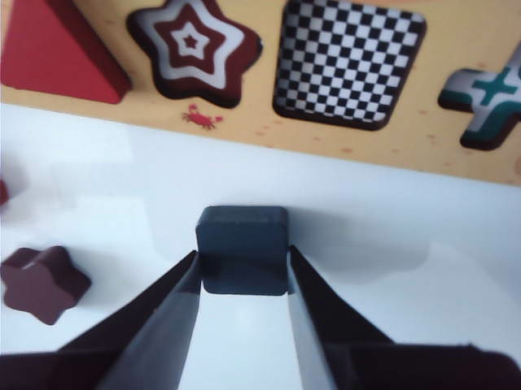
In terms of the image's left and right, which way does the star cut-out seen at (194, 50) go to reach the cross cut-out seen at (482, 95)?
Right.

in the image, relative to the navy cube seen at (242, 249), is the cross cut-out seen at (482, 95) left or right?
Right.

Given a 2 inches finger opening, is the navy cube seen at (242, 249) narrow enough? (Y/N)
Y.

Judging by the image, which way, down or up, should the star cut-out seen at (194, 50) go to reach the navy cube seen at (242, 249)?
Down.

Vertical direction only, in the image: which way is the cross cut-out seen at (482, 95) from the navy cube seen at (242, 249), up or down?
Up.

